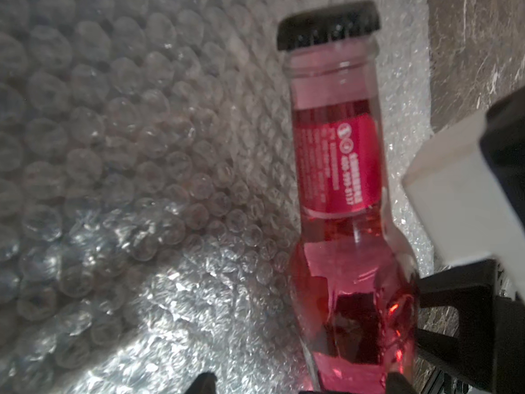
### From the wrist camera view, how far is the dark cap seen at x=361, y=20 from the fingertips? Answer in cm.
My estimate: 10.1cm.

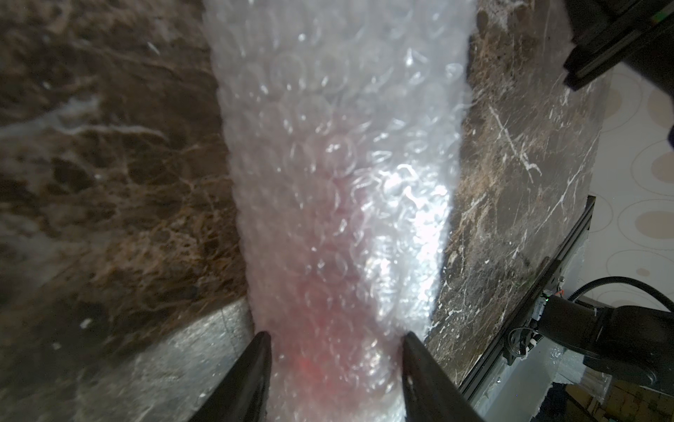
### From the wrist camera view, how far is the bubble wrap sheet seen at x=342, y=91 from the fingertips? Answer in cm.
My estimate: 8.7cm.

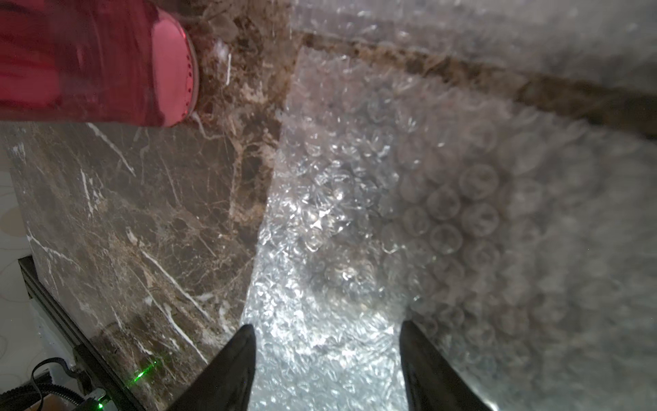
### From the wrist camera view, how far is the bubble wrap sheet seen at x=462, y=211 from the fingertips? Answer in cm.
My estimate: 6.8cm.

